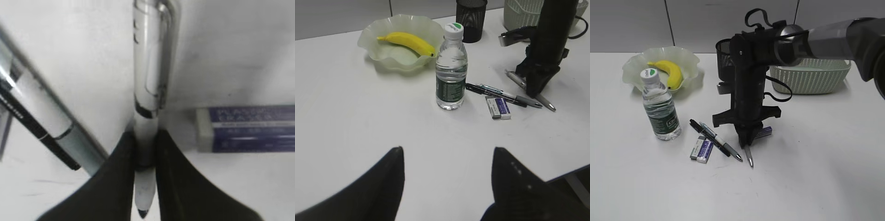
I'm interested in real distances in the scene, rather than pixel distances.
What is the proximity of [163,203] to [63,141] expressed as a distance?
61 mm

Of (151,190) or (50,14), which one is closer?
(50,14)

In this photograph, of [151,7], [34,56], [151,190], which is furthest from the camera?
[151,190]

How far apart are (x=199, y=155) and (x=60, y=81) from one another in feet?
0.267

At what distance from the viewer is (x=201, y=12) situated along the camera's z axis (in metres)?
0.084

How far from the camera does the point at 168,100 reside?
0.107 metres

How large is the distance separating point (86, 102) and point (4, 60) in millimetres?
38

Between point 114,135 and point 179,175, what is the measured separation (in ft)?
0.172

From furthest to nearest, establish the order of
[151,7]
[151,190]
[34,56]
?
[151,190] → [34,56] → [151,7]

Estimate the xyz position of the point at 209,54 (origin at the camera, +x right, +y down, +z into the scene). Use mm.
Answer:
(25, -20, 93)

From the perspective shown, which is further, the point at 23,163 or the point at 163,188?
the point at 23,163

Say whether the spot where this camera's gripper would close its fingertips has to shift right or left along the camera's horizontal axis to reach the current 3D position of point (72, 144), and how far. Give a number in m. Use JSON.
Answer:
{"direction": "left", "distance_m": 0.038}

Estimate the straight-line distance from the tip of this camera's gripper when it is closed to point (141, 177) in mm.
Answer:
16

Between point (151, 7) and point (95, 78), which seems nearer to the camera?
point (151, 7)

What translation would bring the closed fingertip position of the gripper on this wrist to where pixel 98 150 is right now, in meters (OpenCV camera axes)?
(-0.027, 0.002, 0.007)

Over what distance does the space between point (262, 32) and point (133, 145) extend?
0.232ft

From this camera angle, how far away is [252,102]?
4.10 inches

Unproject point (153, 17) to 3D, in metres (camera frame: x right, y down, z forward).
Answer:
(0.002, -0.030, 0.080)

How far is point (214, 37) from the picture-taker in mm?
89

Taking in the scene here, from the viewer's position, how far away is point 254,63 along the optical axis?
0.308ft

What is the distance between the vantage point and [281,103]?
104 millimetres

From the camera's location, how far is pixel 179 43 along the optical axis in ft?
0.299

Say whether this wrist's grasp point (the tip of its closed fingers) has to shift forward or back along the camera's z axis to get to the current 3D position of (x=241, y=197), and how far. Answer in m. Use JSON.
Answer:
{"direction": "forward", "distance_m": 0.021}

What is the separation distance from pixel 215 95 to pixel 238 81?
0.037 ft

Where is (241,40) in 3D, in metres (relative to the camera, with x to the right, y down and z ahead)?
(0.036, -0.024, 0.089)

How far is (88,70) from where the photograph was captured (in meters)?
0.101

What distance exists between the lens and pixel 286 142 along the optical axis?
94mm
